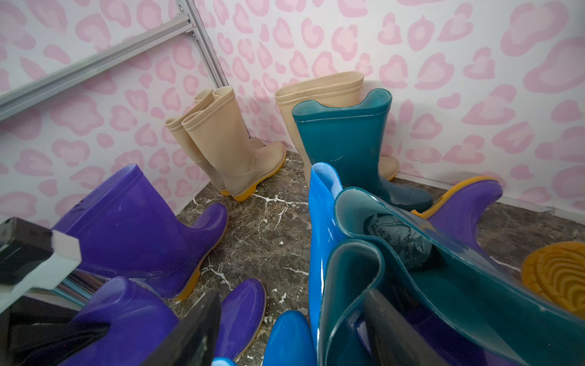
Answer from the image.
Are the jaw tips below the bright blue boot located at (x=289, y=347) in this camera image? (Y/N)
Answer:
N
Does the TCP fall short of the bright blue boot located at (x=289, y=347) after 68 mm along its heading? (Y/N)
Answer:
Y
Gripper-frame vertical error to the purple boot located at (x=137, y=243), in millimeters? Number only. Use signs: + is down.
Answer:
+162
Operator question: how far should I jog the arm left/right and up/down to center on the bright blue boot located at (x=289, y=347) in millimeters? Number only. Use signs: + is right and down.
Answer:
-2, +274
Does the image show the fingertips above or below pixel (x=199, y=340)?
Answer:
above
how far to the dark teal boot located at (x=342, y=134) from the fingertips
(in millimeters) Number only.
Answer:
293
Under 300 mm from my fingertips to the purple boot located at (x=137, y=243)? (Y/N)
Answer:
N
